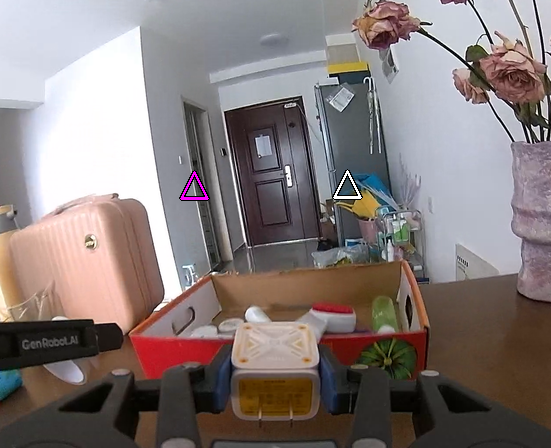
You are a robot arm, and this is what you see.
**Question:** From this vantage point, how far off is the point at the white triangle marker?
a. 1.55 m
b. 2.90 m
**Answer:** b. 2.90 m

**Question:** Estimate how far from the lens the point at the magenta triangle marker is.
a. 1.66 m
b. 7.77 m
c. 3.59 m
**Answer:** c. 3.59 m

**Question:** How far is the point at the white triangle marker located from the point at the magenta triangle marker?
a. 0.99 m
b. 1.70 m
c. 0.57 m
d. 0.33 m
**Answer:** b. 1.70 m

